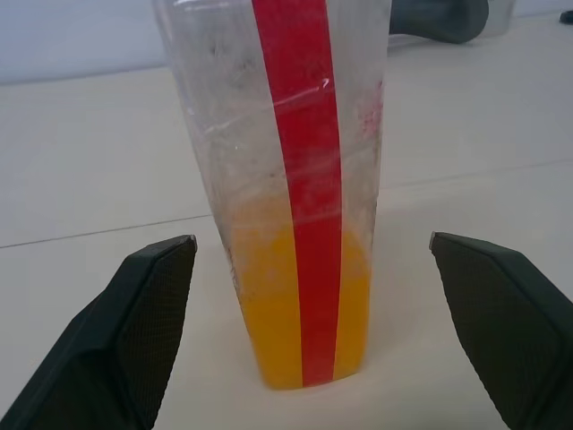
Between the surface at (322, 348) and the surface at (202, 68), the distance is 9.4 centimeters.
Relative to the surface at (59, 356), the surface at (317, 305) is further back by 5.0 centimeters.
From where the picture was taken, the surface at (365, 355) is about 14.2 centimeters away.
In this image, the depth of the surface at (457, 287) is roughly 8.9 centimeters.
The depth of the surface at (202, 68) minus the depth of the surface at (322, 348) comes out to -4.9 centimeters.
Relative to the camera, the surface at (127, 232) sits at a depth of 22.4 centimeters.
